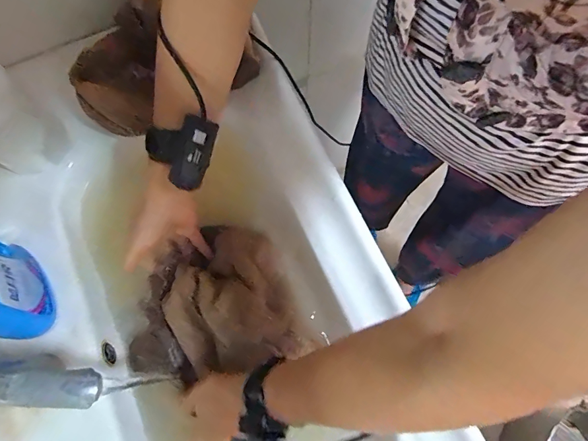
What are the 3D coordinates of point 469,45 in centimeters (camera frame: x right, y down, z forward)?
(9.9, -9.9, 21.8)

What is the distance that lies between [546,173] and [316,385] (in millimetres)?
293

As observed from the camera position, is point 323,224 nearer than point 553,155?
No

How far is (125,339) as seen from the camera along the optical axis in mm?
475

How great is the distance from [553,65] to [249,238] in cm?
38.9

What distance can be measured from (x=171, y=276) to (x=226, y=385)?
183 mm

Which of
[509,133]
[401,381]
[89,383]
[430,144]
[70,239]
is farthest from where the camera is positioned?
[70,239]

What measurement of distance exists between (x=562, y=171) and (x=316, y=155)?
256mm

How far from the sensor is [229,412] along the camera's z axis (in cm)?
38.8

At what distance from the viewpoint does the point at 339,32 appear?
2.197ft

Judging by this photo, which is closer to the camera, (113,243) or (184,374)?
(184,374)

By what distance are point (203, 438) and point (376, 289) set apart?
24.2 cm

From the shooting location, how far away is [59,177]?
0.499 m

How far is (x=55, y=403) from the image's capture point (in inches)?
11.77

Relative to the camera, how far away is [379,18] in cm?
42.7

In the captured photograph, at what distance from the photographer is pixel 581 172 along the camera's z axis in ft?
1.139

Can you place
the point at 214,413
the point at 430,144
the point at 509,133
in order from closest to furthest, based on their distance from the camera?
the point at 509,133 < the point at 214,413 < the point at 430,144

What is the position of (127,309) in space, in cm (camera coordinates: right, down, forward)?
(-22.1, 11.9, 48.9)

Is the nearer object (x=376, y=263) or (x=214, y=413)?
(x=214, y=413)

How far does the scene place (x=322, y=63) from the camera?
74.7 centimetres

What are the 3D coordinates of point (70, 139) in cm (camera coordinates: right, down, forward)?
(-30.6, -11.1, 50.2)

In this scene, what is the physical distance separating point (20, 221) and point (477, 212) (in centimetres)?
60.4

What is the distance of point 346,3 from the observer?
64.4 centimetres
